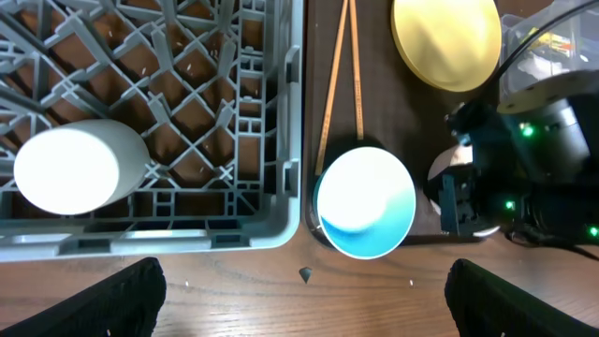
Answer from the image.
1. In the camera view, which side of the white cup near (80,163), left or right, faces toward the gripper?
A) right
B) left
A) right
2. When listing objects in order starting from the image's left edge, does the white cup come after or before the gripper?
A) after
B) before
B) before
